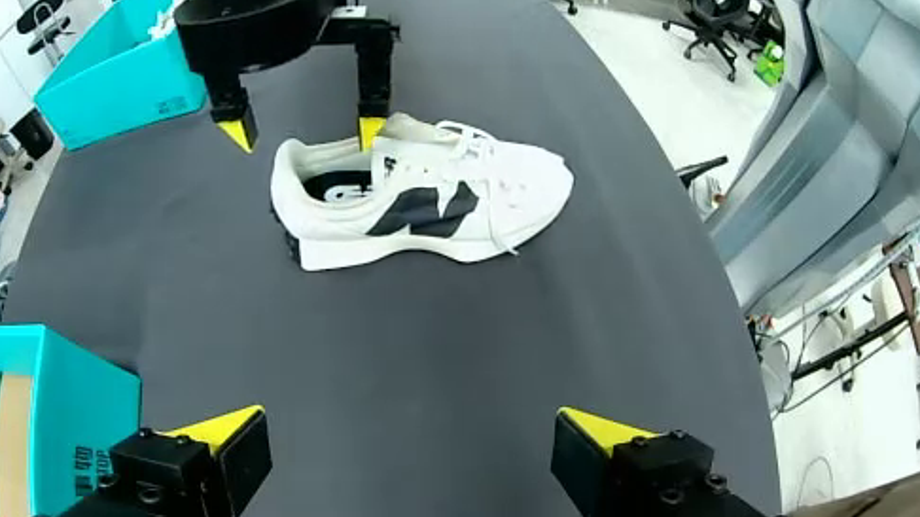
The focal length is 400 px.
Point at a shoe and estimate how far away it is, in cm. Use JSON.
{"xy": [451, 192], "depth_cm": 33.7}
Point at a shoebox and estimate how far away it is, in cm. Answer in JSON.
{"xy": [120, 82], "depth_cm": 42.6}
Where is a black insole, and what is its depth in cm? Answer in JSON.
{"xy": [334, 186], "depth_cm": 35.8}
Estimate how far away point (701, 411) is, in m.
0.30
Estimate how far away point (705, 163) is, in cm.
80.8
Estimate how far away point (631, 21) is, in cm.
219.6
